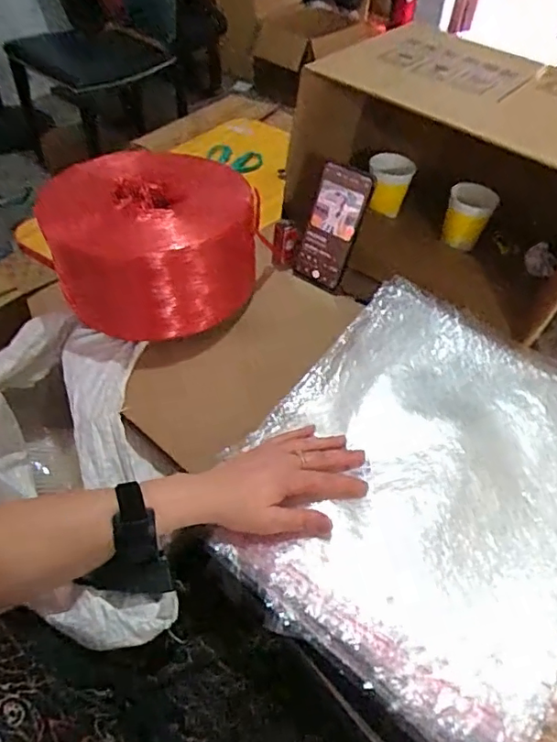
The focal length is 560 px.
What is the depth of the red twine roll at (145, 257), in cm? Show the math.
Edge pixels: (33, 212), (258, 212)
True span across the view ≈ 28.4 cm
Span in the image = 258 − 33 = 225 px
Distance from the camera = focal length × true span / span in the image = 560 × 28.4 / 225 = 70.7 cm
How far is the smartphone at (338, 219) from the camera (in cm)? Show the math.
Edge pixels: (352, 168), (313, 283)
True span across the view ≈ 16.6 cm
Span in the image = √((352 − 313)² + (283 − 168)²) = 121 px
Distance from the camera = focal length × true span / span in the image = 560 × 16.6 / 121 = 76.8 cm
